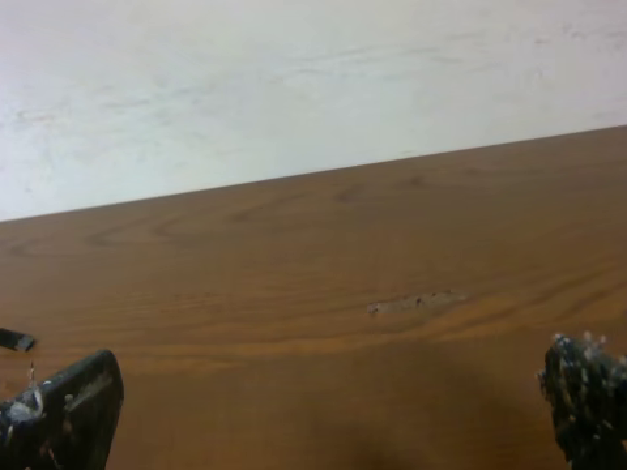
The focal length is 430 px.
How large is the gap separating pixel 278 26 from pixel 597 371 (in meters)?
0.52

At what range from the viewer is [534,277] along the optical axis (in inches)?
13.82

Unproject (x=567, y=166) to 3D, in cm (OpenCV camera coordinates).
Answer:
(30.7, -8.3, 50.2)

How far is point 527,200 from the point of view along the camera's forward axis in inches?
17.84

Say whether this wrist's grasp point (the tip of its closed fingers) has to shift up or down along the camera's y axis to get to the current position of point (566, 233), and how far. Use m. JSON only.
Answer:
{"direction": "up", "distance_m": 0.036}

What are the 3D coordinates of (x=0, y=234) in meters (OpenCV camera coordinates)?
(-0.453, -0.001, 0.617)

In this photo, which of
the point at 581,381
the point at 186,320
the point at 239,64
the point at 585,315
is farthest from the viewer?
the point at 239,64

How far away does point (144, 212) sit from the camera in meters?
0.59

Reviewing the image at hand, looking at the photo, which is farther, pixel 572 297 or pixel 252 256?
pixel 252 256

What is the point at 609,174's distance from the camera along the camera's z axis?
0.47m

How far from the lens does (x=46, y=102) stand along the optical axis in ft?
1.83

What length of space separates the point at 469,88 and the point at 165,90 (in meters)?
0.39

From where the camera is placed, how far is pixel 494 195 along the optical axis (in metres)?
0.48

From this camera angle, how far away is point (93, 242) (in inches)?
21.52

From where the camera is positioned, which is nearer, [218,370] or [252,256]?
[218,370]

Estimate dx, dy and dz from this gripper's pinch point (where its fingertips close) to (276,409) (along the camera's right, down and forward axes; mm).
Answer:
(-27, 83, 192)

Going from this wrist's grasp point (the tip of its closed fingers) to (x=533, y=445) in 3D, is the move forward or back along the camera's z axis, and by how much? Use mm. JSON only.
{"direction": "forward", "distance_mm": 141}

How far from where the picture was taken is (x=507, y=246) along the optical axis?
1.291 ft

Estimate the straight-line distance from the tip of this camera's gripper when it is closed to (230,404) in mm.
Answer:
226

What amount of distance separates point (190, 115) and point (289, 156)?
0.465 ft

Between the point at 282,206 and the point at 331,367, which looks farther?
the point at 282,206

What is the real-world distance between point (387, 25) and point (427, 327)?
1.222 ft

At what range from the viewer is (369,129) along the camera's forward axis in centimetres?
57.1

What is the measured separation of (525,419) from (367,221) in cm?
26.5

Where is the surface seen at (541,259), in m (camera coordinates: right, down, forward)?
(0.202, 0.021, 0.369)

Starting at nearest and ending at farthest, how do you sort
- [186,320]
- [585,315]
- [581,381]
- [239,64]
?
[581,381] < [585,315] < [186,320] < [239,64]

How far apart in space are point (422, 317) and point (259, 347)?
0.433 feet
